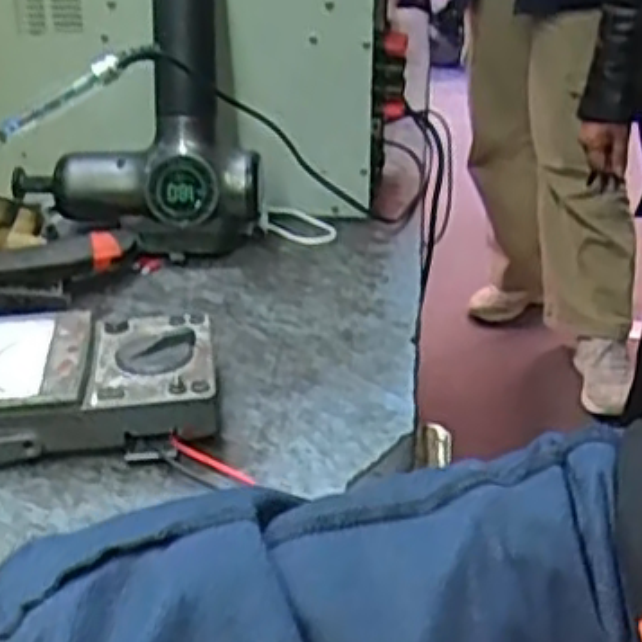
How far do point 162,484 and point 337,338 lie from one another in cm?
19.6

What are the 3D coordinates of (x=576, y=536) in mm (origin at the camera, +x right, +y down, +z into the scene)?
(82, 70, 338)

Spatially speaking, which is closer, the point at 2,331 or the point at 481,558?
the point at 481,558

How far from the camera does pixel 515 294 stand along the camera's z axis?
8.504 ft

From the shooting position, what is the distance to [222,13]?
821 mm

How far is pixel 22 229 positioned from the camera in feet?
2.596

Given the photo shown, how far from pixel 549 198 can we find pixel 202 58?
1612 mm

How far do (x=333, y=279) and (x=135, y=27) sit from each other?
10.28 inches

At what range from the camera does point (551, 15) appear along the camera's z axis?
2.616 meters

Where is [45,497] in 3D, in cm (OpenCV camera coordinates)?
(-15.5, 9.9, 56.8)

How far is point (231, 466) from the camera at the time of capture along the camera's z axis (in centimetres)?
58.5

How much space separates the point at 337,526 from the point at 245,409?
31.6 cm

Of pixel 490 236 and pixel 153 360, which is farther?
pixel 490 236

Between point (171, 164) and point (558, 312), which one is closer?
point (171, 164)

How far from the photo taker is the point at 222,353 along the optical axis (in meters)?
0.707

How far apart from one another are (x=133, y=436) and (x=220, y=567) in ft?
0.993

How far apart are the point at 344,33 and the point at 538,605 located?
2.040 feet

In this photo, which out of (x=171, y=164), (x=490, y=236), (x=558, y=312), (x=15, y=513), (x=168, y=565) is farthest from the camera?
(x=490, y=236)

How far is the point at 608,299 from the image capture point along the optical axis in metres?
2.193

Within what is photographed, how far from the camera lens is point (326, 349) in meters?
0.709

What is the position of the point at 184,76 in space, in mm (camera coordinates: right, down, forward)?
(-105, -188, 777)

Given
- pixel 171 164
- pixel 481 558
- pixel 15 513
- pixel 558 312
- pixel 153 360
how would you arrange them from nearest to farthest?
pixel 481 558 → pixel 15 513 → pixel 153 360 → pixel 171 164 → pixel 558 312

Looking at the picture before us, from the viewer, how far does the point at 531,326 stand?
255.6cm
